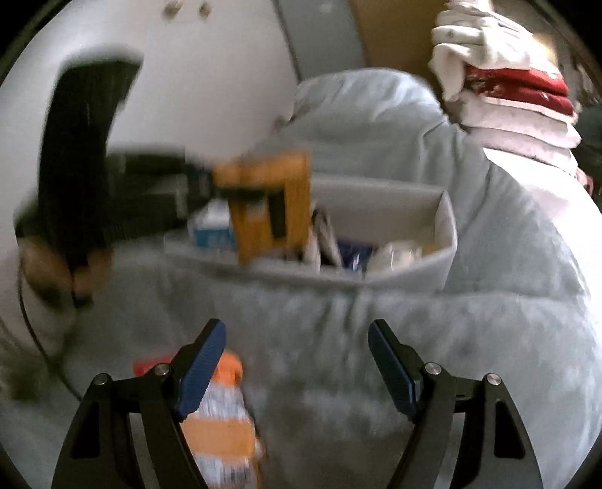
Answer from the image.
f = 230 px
Operator: Given the spot at (127, 287) and the spot at (363, 167), return the one farther from the camera. Tell me briefly.
Robot: That would be the spot at (363, 167).
Operator: Hey, which is nearer the camera, the spot at (420, 208) or the spot at (414, 129)? Tell me briefly.
Robot: The spot at (420, 208) is in front.
Operator: Please report the distance between the lens and the spot at (487, 275). Measure in centimetres. Tell me briefly.
Robot: Somewhere near 19.2 centimeters.
Operator: Which of these two is further from the camera: the spot at (339, 380), the spot at (149, 321)? Tell me briefly.
Robot: The farther one is the spot at (149, 321).
Operator: From the spot at (420, 208), how far is the spot at (363, 167) (centimetres)? Tell me briefly.
Robot: It's about 18.3 centimeters.
